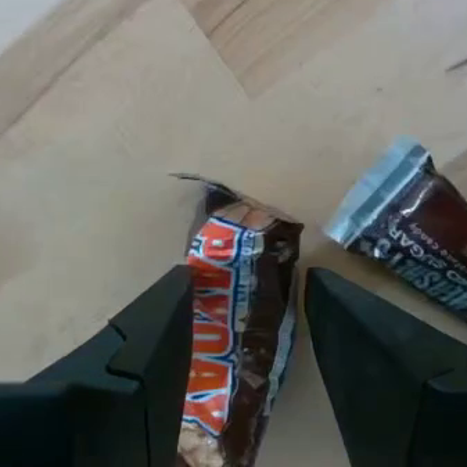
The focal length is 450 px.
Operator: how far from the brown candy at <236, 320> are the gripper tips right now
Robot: about 1.0 cm
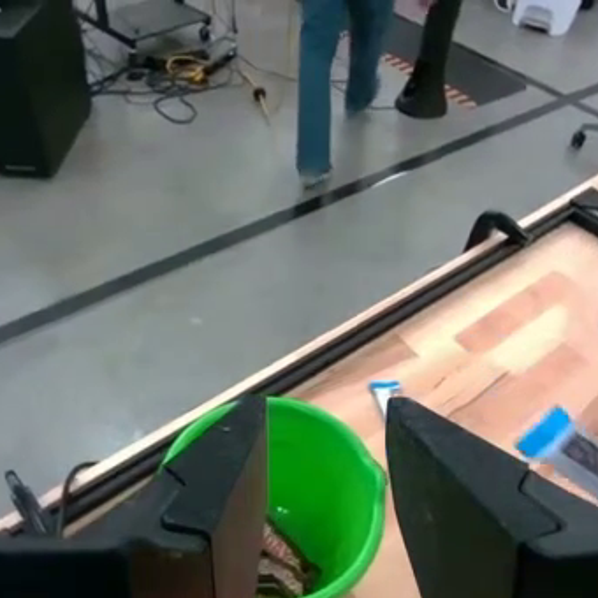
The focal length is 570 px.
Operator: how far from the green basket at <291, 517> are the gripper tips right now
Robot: about 43.8 cm
